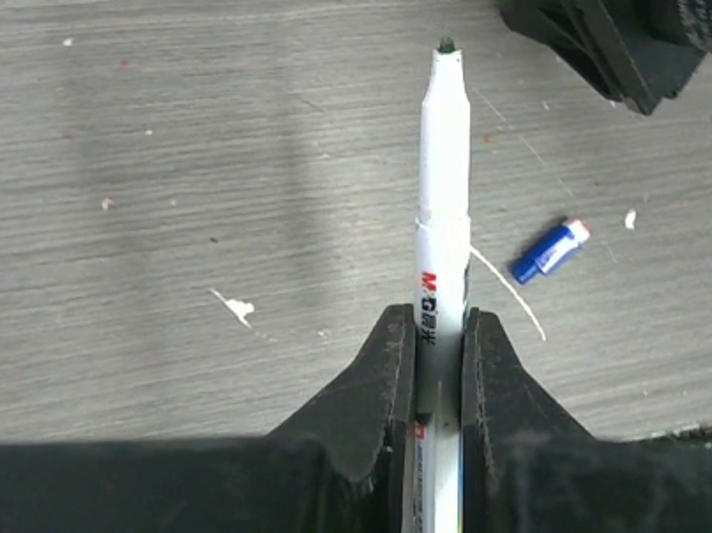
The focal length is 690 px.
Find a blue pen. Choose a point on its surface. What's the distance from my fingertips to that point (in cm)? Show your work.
Where the fingertips would meet: pixel (433, 323), depth: about 14.9 cm
Blue pen: pixel (568, 237), depth: about 32.1 cm
Forward = object depth - fingertip depth = 32.1 - 14.9 = 17.2 cm
Right of the fingertips: about 6.0 cm
Down from the fingertips: about -2.0 cm
Distance = sqrt(forward^2 + right^2 + down^2) = sqrt(17.2^2 + 6.0^2 + (-2.0)^2) = 18.3 cm
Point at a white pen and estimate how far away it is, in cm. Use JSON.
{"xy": [446, 113], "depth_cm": 11.0}
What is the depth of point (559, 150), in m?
0.328
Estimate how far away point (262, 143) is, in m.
0.295
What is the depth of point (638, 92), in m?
0.234
